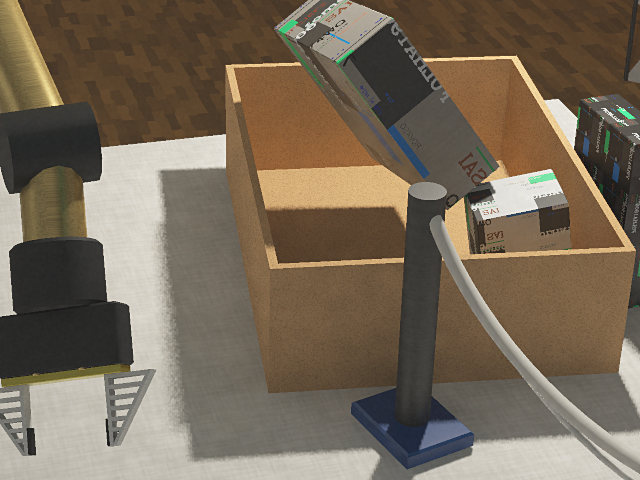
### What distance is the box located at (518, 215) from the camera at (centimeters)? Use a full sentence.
The z-distance from the camera to the box located at (518, 215) is 134 centimeters.

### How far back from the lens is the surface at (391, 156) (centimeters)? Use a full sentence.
Relative to the camera, the surface at (391, 156) sits at a depth of 143 centimeters.

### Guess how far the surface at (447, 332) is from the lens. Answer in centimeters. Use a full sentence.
The camera sees the surface at (447, 332) at a depth of 132 centimeters.

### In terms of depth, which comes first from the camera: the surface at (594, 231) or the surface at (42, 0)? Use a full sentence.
Between the surface at (42, 0) and the surface at (594, 231), the nearer to the camera turns out to be the surface at (594, 231).

